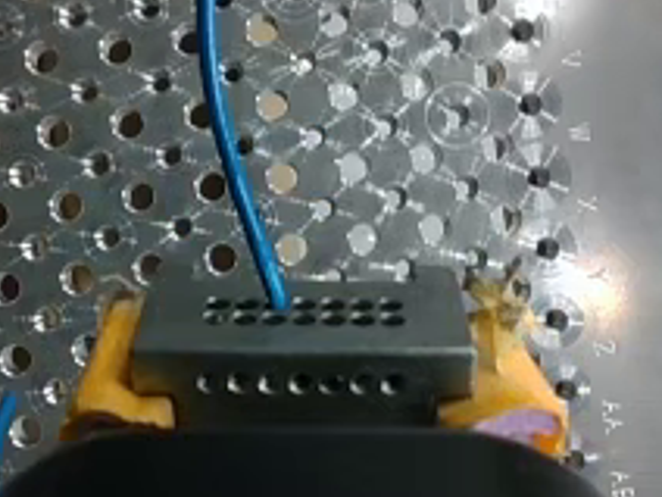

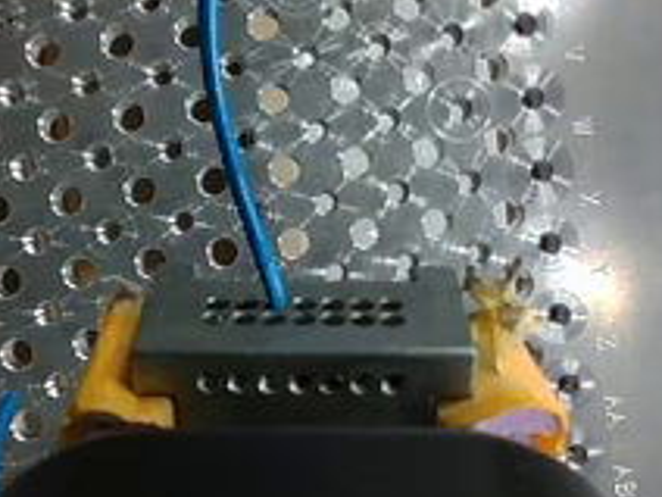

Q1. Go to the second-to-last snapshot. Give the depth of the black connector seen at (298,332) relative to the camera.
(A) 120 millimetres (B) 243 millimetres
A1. A

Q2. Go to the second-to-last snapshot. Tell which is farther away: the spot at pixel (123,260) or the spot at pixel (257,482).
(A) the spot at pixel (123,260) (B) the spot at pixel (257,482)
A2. A

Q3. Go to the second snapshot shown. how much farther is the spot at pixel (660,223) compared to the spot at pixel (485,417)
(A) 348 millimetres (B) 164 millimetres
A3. B

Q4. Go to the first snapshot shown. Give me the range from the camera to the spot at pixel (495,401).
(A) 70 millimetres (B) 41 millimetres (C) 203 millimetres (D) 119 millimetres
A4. D

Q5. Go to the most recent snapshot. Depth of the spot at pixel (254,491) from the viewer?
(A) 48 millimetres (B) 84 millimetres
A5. B

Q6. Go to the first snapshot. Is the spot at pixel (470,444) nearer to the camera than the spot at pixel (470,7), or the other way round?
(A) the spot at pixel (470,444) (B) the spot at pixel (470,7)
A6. A

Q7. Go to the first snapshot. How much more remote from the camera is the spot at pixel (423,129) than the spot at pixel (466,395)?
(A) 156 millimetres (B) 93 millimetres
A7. A

